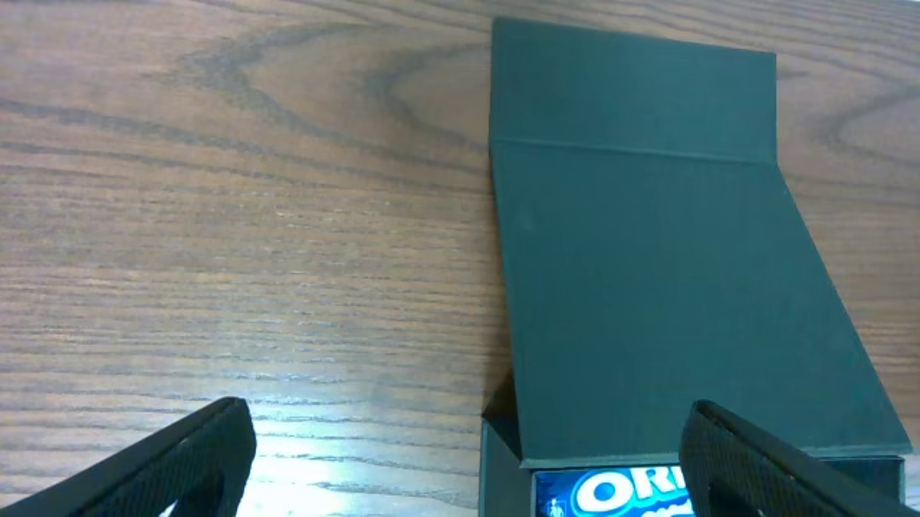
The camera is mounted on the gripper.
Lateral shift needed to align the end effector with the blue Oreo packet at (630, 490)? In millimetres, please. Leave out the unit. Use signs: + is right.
+89

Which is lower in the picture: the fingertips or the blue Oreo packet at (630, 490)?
the blue Oreo packet at (630, 490)

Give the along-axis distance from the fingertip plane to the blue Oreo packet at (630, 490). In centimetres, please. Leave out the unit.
9.6

